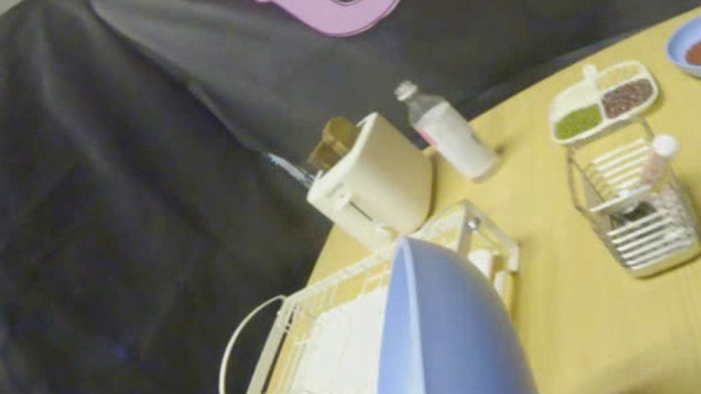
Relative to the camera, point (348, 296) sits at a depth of 67.2 cm.
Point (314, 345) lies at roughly 64.8 cm from the camera.
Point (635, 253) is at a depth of 28.8 cm.
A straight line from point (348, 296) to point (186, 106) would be 75.7 cm long.
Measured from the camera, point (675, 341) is 22.8 cm away.
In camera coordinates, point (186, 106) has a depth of 109.5 cm.
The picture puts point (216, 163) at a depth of 108.9 cm.
